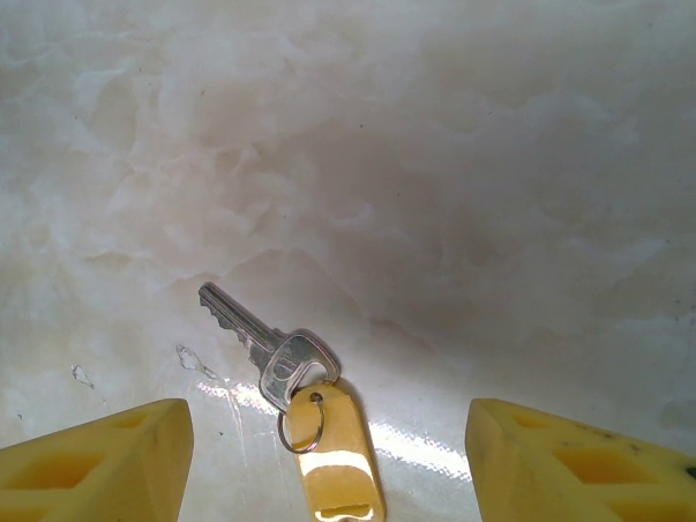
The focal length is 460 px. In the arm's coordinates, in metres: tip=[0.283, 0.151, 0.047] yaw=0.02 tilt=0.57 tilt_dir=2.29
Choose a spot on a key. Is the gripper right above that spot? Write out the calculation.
Key: pixel (299, 366)
Going straight down, the gripper lands at: (380, 370)
Offset right in the picture ≈ -0.025 m
Offset up in the picture ≈ 0.000 m
Picture right, in the arm's axes = (cos(yaw), sin(yaw)) = (cos(0.02), sin(0.02)) = (1.000, 0.020)
Picture up, in the arm's axes = (-sin(yaw), cos(yaw)) = (-0.020, 1.000)
Move = offset right * picture right + offset up * picture up = -0.025 * (1.000, 0.020) + 0.000 * (-0.020, 1.000) = (-0.025, -0.001) m
New position = tip + move = (0.283, 0.151) + (-0.025, -0.001) = (0.258, 0.150) m
Length of the move = sqrt((-0.025)^2 + (-0.001)^2) = 0.025 m
Lined up (within 0.02 m)? 0.025 >= 0.02, so no
